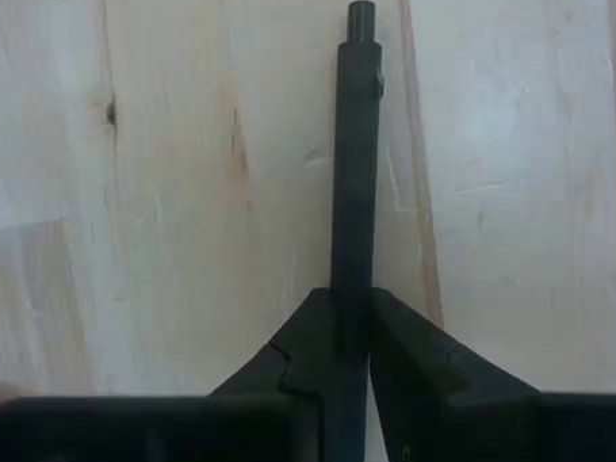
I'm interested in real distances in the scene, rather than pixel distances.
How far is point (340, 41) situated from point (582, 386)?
9.0 cm

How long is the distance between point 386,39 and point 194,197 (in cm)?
5.1

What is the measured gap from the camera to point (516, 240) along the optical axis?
9.0 centimetres

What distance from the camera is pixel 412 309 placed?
94 millimetres

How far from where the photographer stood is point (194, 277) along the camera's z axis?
0.317 ft

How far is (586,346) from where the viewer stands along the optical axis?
9.4 cm

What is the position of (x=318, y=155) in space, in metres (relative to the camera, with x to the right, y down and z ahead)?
(0.002, -0.015, 0.090)

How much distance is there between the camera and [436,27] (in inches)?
3.36

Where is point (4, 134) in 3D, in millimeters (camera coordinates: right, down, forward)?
(-67, -21, 96)

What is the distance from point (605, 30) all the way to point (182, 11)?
3.34 inches

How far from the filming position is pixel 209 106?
0.304 ft

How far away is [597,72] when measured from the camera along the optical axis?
0.286 ft

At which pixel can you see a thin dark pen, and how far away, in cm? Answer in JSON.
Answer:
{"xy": [354, 160], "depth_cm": 8.9}

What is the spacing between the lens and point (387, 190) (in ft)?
0.293
